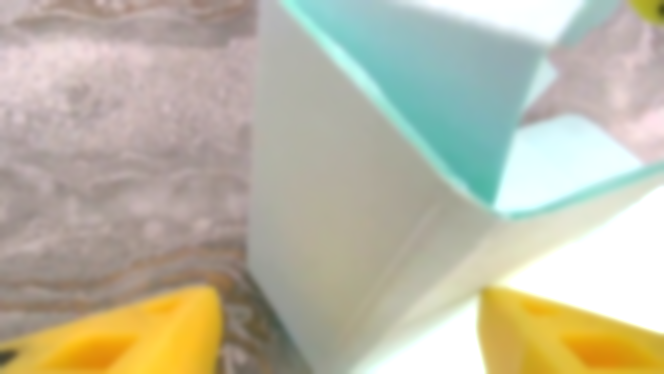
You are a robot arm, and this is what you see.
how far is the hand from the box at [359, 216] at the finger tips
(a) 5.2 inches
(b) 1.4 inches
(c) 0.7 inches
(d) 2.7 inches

(b)

